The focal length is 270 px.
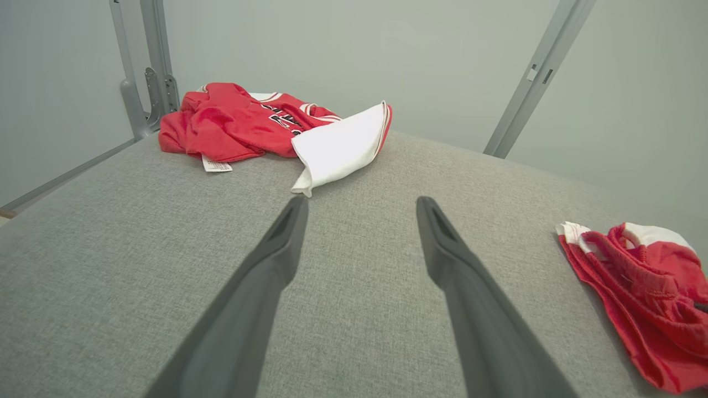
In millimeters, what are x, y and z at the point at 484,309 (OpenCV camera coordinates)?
(32, 30, 66)

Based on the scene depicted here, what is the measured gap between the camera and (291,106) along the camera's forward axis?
0.361 meters

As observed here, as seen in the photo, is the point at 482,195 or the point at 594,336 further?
the point at 482,195

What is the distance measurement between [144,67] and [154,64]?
0.027 m

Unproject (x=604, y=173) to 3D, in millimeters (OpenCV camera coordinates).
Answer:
(672, -42, 700)

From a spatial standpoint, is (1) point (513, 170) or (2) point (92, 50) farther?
(2) point (92, 50)

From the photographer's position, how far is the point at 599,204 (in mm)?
375

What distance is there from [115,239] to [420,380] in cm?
22.9

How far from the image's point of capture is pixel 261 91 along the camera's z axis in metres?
0.696

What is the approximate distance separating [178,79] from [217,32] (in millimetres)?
186

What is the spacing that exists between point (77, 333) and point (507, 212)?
374 millimetres

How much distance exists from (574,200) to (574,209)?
0.026 m

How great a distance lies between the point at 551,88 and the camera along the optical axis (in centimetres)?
61.2

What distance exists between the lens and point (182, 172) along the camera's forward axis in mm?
256

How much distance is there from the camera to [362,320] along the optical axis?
17.6 centimetres

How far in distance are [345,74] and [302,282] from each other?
57.3 cm

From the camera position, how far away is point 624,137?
644 mm

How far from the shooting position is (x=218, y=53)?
2.148ft

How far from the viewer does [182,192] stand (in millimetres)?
235

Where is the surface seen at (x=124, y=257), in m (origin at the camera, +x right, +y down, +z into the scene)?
(-0.159, 0.047, 0.180)

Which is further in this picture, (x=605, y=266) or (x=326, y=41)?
(x=326, y=41)

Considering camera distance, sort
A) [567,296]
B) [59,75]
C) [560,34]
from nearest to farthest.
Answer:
[567,296] → [59,75] → [560,34]

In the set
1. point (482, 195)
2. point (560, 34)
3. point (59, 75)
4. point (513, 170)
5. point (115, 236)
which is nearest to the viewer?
point (115, 236)
